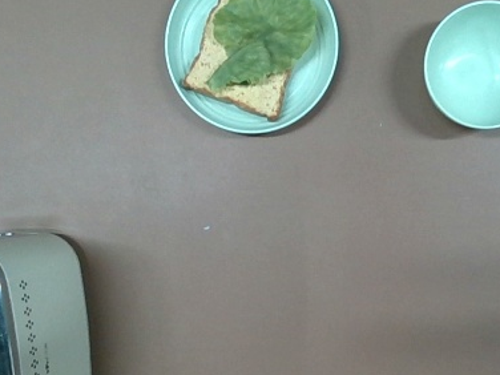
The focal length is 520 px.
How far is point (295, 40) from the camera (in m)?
0.581
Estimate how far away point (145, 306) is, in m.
0.644
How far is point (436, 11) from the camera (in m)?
0.599
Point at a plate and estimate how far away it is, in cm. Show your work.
Location: (313, 72)
Opposite edges: (165, 43), (338, 43)
Size in pixels = 338 − 165 = 173 px
Real size ≈ 19.9 cm
Depth = focal length × real size ÷ size in pixels = 520 × 19.9 ÷ 173 = 59.8 cm
